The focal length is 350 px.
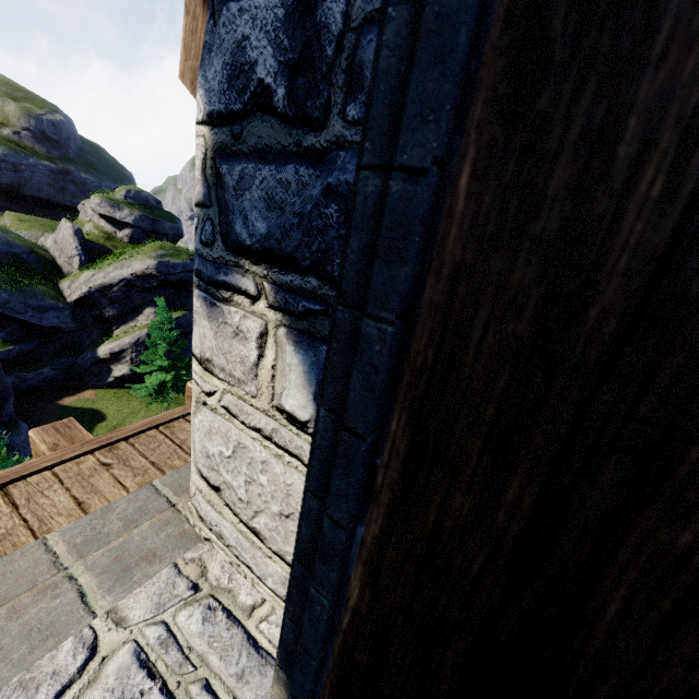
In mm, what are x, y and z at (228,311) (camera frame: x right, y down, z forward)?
(-472, -147, 1367)

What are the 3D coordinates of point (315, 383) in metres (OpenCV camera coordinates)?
(-0.12, 0.12, 1.19)

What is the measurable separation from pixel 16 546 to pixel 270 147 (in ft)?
7.48

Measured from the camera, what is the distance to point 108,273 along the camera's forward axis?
2992 centimetres

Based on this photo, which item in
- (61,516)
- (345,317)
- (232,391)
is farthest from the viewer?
(61,516)

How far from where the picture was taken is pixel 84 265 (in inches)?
1264

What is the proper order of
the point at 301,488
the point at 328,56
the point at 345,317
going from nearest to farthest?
1. the point at 345,317
2. the point at 328,56
3. the point at 301,488

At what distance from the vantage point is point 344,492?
0.57m

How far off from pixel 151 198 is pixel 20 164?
1880cm

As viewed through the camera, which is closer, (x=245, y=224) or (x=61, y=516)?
(x=245, y=224)

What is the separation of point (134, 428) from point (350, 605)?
2.80 metres

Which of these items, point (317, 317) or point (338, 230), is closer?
point (338, 230)

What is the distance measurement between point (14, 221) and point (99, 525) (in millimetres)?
56753

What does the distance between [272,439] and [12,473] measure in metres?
1.95

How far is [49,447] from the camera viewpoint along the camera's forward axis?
2.51m

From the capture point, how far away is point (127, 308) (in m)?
31.7

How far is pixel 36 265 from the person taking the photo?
31516mm

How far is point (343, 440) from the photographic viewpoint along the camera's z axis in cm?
55

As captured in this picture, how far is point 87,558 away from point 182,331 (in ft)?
111

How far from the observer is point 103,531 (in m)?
1.85

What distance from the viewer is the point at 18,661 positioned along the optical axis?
51.9 inches

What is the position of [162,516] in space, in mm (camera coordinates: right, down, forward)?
(-1068, 949, 1992)

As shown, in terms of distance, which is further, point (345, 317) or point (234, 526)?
point (234, 526)
